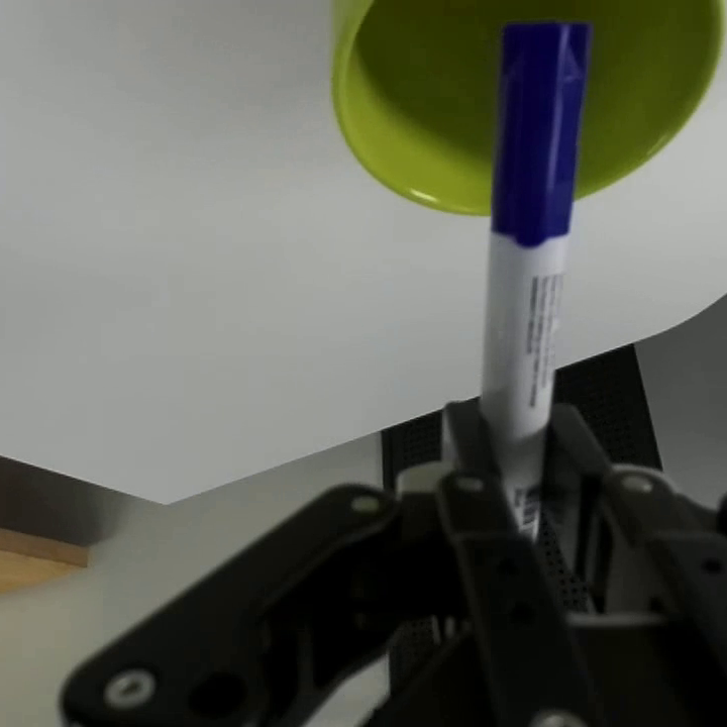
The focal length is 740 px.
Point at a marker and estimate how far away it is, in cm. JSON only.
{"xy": [545, 46], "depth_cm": 11.9}
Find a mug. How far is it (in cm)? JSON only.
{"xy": [415, 46], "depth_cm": 21.6}
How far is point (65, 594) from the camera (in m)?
1.145
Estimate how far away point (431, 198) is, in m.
0.200
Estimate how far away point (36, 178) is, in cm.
31.7
